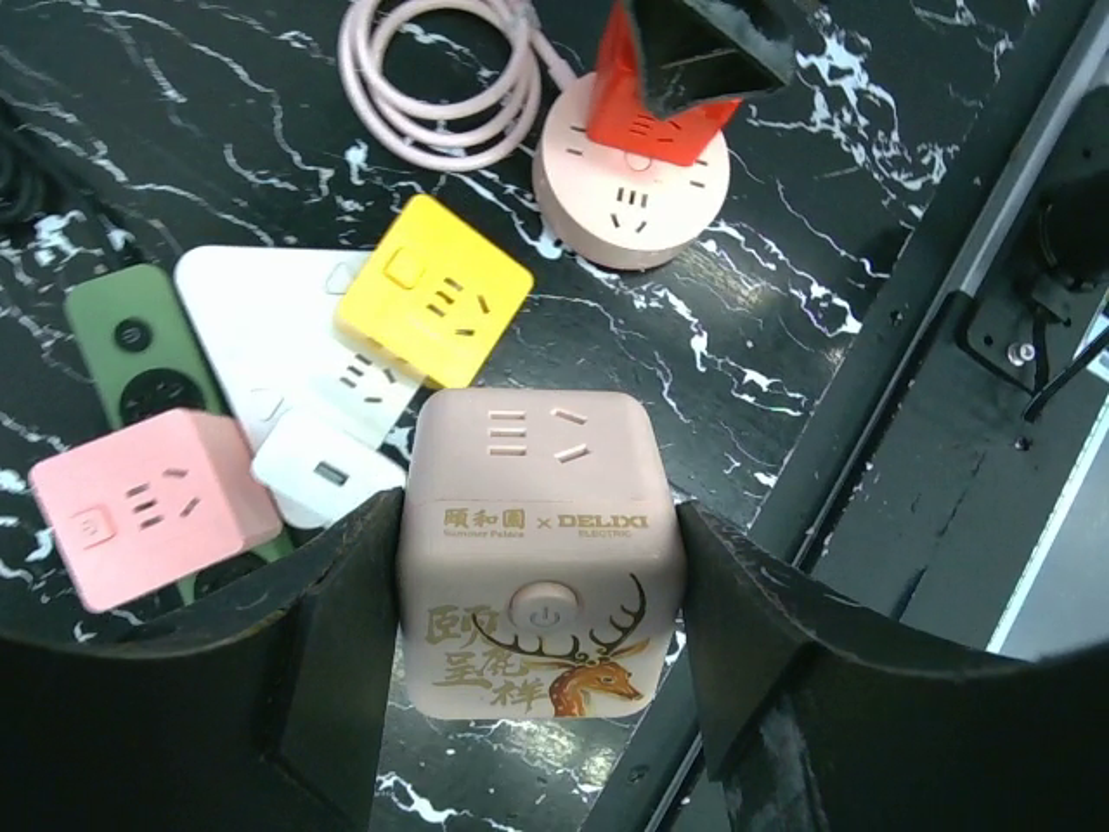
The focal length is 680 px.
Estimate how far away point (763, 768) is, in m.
0.08
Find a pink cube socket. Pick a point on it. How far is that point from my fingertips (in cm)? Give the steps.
Where the fingertips would meet: at (548, 510), depth: about 14.9 cm
Pink cube socket: at (156, 501), depth: about 24.7 cm
Ahead = object depth - fingertip depth = 24.7 - 14.9 = 9.8 cm
Right of the fingertips: about -14.6 cm
Down from the fingertips: about 1.0 cm
Straight-line distance = sqrt(ahead^2 + right^2 + down^2) = sqrt(9.8^2 + (-14.6)^2 + 1.0^2) = 17.6 cm
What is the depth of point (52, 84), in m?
0.33
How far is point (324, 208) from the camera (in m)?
0.35
